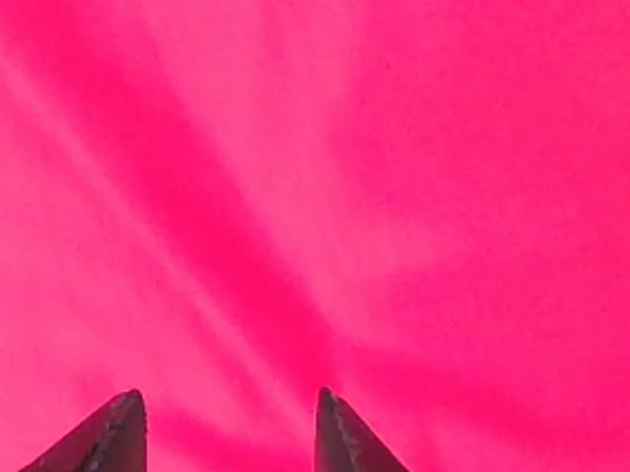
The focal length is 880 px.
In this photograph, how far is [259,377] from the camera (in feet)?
0.803

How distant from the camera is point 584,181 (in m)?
0.215

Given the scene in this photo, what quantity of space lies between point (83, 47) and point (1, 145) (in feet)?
0.118

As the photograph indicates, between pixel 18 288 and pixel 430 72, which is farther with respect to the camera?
pixel 18 288

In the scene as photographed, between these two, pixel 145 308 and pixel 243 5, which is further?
pixel 145 308

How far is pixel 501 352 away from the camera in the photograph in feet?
0.753

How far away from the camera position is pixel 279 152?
227 mm

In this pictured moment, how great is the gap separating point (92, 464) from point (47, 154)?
0.476 ft

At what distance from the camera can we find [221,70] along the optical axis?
224 millimetres

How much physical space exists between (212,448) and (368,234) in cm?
8.2

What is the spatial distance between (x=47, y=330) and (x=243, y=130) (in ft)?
0.280

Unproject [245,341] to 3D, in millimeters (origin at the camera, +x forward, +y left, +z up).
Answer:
(242, 19, -30)

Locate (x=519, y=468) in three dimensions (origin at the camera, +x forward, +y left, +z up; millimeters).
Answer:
(238, -56, -64)

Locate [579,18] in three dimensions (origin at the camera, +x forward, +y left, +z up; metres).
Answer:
(0.206, -0.059, 0.049)

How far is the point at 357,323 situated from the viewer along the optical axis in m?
0.235

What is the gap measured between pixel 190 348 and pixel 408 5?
108 mm

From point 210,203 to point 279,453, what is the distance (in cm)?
7.6

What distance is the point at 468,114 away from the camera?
8.51 inches

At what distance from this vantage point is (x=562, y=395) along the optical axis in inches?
9.04

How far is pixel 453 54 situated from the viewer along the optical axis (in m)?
0.213
